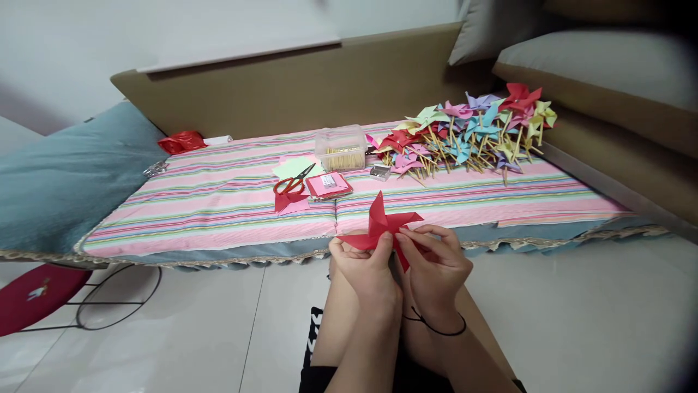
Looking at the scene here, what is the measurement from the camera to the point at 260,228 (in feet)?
1.57

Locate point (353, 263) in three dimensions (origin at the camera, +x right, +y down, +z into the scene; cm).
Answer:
(1.4, 10.6, 21.2)

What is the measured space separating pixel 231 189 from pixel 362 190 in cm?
46.0

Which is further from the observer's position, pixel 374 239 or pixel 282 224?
pixel 282 224

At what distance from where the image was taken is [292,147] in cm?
73.7

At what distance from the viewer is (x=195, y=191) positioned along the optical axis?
64.3 cm

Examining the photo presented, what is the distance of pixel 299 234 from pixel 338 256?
0.29 m

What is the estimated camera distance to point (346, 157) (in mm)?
650

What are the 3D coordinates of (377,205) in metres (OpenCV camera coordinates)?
(0.043, 0.012, 0.211)

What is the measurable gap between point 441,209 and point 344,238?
35.2 cm

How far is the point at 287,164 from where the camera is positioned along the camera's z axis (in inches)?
25.89

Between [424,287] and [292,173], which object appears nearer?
[424,287]

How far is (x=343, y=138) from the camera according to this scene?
2.564 ft

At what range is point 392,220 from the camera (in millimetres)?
219

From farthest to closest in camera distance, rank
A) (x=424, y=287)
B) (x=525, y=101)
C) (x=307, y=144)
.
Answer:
(x=307, y=144) → (x=525, y=101) → (x=424, y=287)

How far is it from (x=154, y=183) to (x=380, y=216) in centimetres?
95.2

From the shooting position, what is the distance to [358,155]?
64.9 cm

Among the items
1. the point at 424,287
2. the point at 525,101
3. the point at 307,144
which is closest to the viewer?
the point at 424,287

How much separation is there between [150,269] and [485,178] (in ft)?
5.26

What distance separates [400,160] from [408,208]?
8.42 inches

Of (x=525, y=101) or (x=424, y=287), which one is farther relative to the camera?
(x=525, y=101)

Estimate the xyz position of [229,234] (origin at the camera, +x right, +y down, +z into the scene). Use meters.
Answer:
(-0.318, 0.141, 0.494)

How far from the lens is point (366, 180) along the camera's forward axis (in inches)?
21.89
